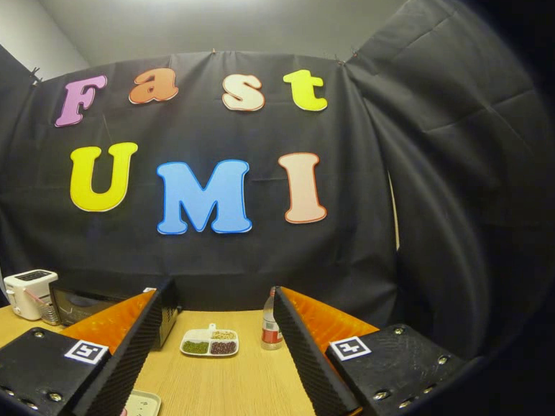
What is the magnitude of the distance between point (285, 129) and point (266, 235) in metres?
0.475

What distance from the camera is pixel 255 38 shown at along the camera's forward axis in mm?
1701

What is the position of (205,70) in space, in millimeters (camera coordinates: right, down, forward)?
(-292, -736, 856)

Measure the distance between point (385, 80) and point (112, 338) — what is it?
121.7cm

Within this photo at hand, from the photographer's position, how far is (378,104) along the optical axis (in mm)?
914

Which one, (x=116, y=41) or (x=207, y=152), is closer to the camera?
(x=207, y=152)

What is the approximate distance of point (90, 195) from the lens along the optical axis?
0.657 metres

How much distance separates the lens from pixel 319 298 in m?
0.818

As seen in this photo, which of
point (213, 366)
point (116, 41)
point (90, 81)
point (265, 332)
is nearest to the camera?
point (213, 366)

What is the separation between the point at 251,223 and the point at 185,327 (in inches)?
18.01

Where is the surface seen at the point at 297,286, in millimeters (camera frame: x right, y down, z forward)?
(86, 323, 805)

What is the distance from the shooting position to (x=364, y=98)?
3.210 ft

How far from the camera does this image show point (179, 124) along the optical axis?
2.558 feet

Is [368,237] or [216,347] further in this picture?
[368,237]

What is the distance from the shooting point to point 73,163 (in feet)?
2.132

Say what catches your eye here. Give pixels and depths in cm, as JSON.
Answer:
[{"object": "oven", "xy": [80, 303], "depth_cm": 36.7}, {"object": "white toaster", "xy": [34, 288], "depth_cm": 34.3}, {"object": "red label", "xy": [269, 328], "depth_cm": 51.0}]

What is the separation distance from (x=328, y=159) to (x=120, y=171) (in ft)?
2.668

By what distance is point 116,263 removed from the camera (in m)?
0.665
